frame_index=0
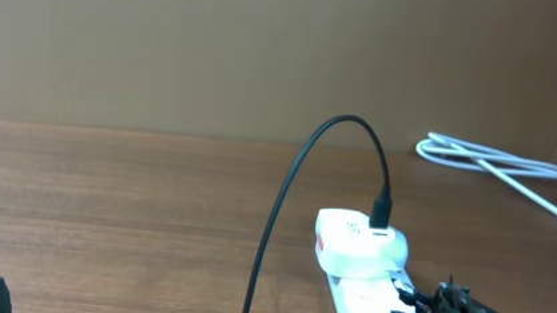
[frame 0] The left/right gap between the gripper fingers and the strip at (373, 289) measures 11.8 centimeters to the right.
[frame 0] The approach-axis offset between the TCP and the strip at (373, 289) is 18.9 centimeters.
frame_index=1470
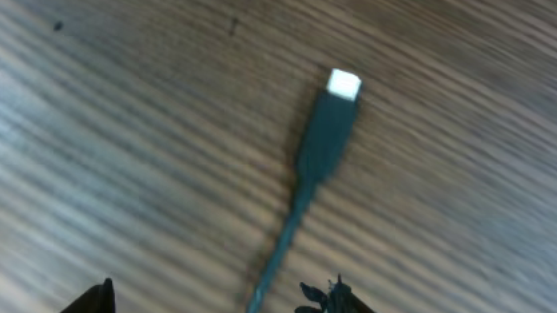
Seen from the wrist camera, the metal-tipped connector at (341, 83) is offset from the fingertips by 3.4 centimeters to the right.
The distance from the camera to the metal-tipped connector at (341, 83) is 12.2 centimeters.
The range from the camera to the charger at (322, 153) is 12.6 centimeters.
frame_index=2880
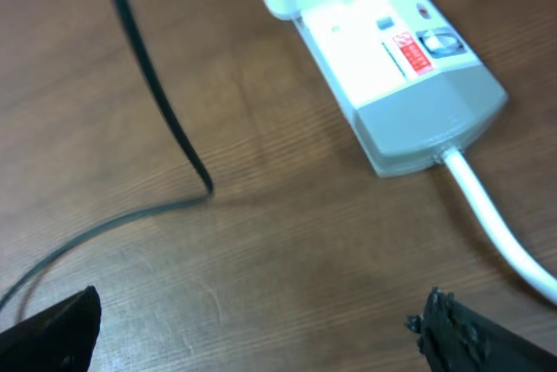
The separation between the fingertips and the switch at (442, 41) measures 15.4 centimeters.
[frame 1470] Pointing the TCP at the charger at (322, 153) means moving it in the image up.
